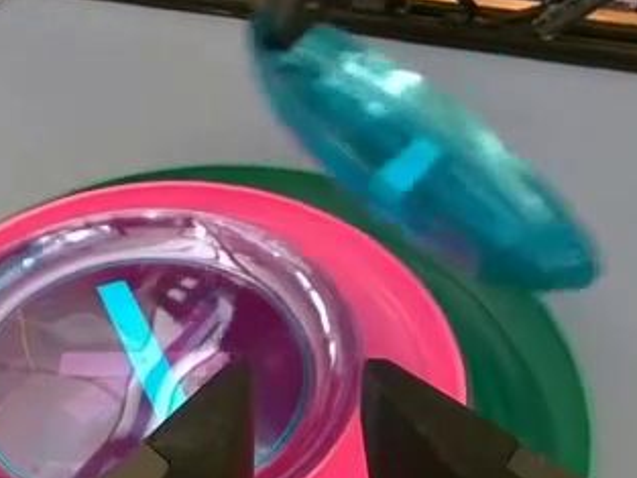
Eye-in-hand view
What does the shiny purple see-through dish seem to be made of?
It seems to be made of clear, tinted plastic or glass.
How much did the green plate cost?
The photo can't show its price.
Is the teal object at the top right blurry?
Yes, it looks blurred.
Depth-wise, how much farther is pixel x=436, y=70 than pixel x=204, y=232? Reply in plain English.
27.4 cm farther.
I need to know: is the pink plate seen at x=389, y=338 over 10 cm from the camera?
Yes
